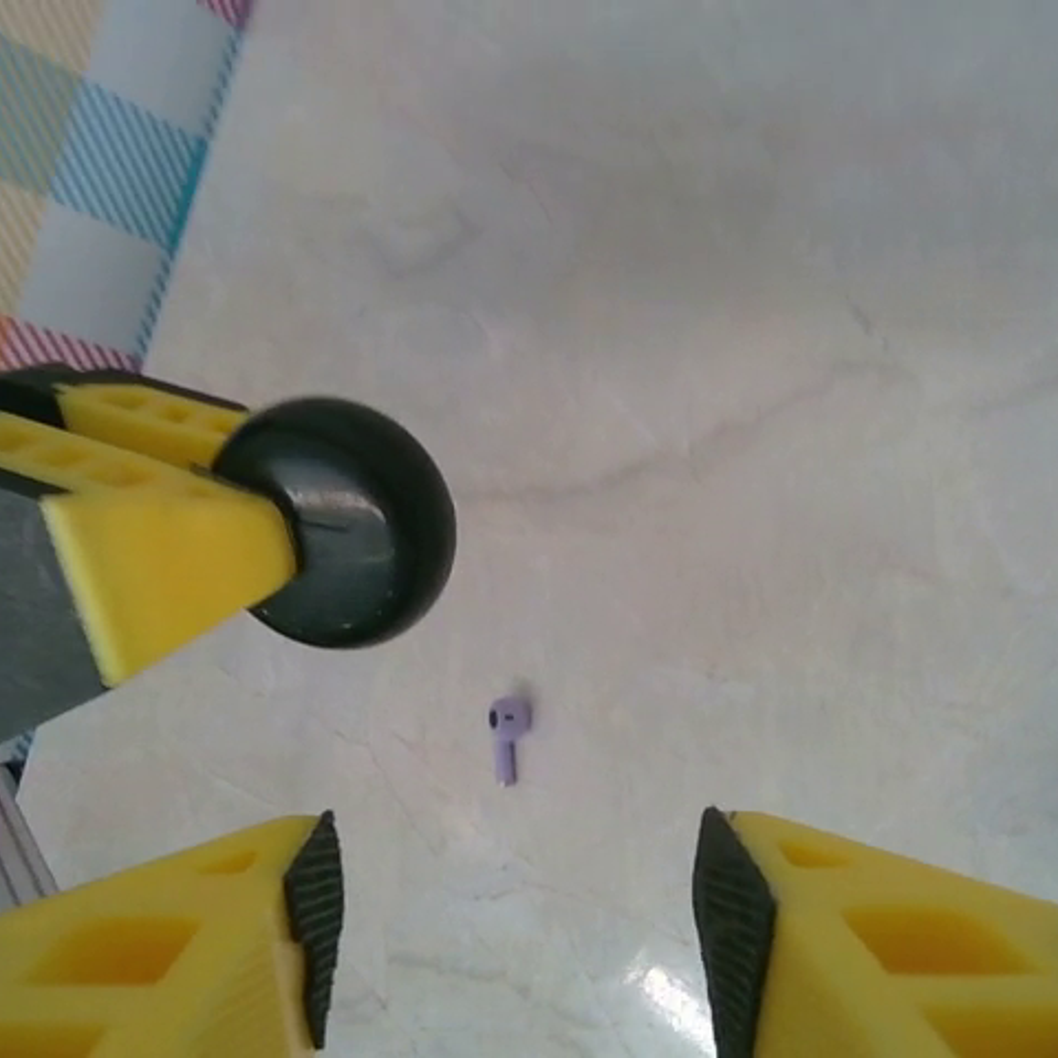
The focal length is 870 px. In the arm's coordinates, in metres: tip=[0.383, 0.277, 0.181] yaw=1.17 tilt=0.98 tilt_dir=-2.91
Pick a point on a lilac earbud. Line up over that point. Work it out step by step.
Lilac earbud: at (510, 715)
Spot straight below the gripper: (967, 807)
Error right in the picture ≈ -0.145 m
Error up in the picture ≈ 0.030 m
Picture right, in the arm's axes = (cos(yaw), sin(yaw)) = (cos(1.17), sin(1.17)) = (0.390, 0.921)
Picture up, in the arm's axes = (-sin(yaw), cos(yaw)) = (-0.921, 0.390)
Move = error right × picture right + error up × picture up = -0.145 × (0.390, 0.921) + 0.030 × (-0.921, 0.390) = (-0.084, -0.122) m
New position = tip + move = (0.383, 0.277) + (-0.084, -0.122) = (0.299, 0.155) m
Distance to move = √((-0.084)² + (-0.122)²) = 0.148 m
Lined up to begin with (within 0.02 m)? 0.148 ≥ 0.02, so no
